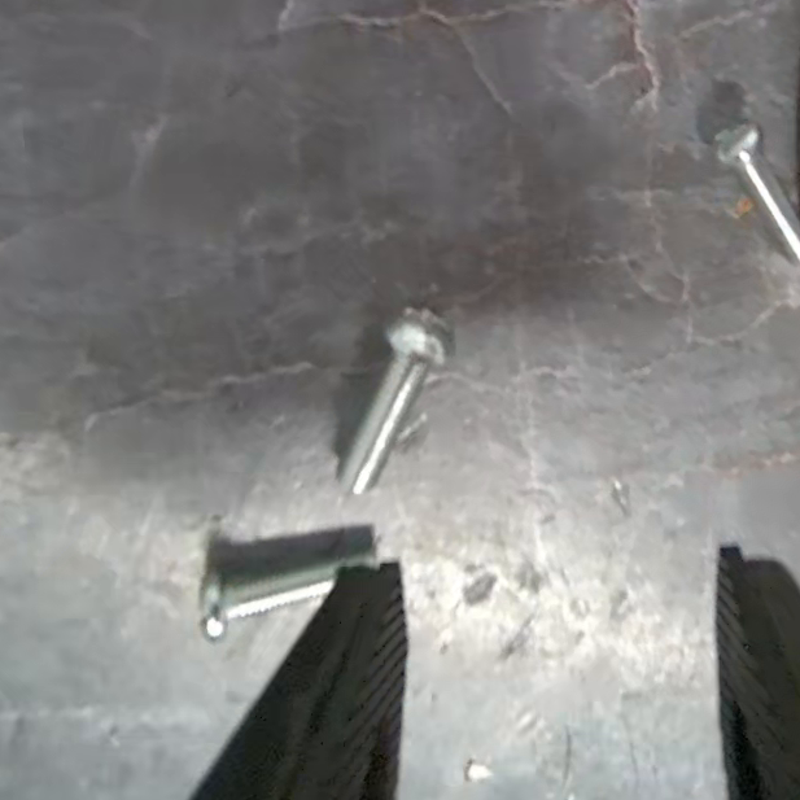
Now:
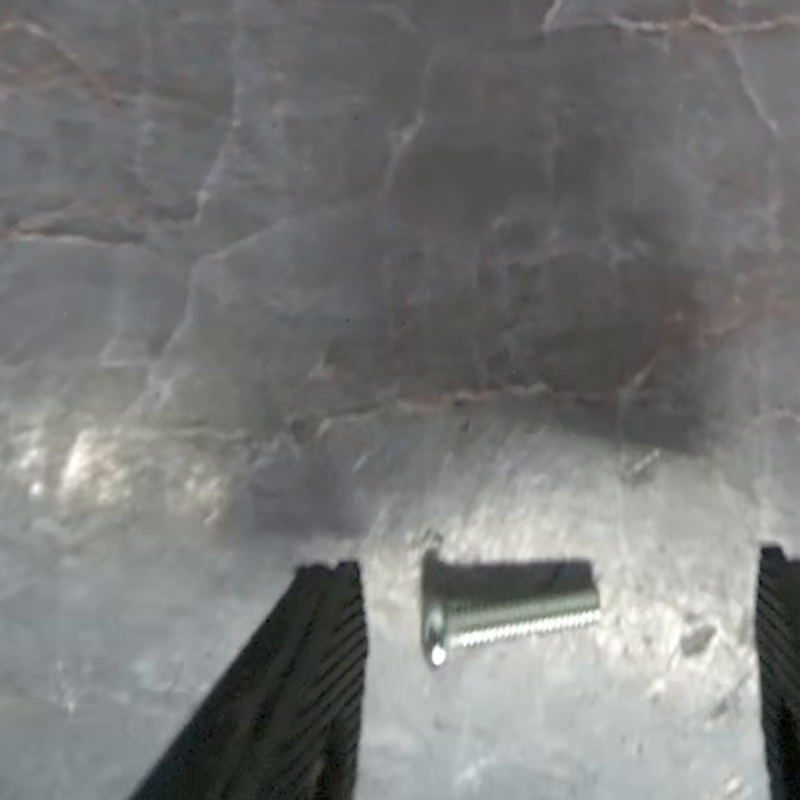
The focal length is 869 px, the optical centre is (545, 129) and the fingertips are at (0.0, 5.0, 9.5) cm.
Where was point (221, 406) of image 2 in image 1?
out of view
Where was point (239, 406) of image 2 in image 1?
[0, 410]
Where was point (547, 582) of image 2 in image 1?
[328, 549]
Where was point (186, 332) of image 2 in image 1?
out of view
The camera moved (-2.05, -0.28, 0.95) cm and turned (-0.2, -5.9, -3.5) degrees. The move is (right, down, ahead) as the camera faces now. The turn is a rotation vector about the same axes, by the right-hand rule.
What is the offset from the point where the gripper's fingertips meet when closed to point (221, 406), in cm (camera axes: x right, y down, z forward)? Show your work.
In image 1: out of view, so can't triangulate
Depth: about 10.1 cm
Right of the camera: about -3.8 cm
Down from the camera: about 3.0 cm
From the fingertips = (right, down, depth) - fingertips = (-3.8, 3.0, 10.1) - (0.0, 5.0, 9.5) = (-3.8, -2.0, 0.6) cm
If I closed now, would that point be between the fingertips? maybe
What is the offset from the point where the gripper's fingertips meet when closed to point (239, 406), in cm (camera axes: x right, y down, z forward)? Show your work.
In image 1: (0, 410)
Lens distortion: small
Without the rotation = (0, 410) rotated by (0.2, 5.9, 3.5) degrees = (103, 362)
Parallax in x = 103 - 239 = -136 px
Pixels from centre = 103 - 545 = -442 px
Depth = (focal length * move right - pixels from centre * move ahead) / parallax = (869 * (-2.05) - (-442) * 0.95) / (-136) = (-1781.45 - (-419.9)) / (-136) = -1361.55 / (-136) = 10.0 cm
Right of the camera: about -3.5 cm
Down from the camera: about 3.0 cm
From the fingertips = (right, down, depth) - fingertips = (-3.5, 3.0, 10.0) - (0.0, 5.0, 9.5) = (-3.5, -2.0, 0.5) cm
If I closed now, would that point be between the fingertips? maybe
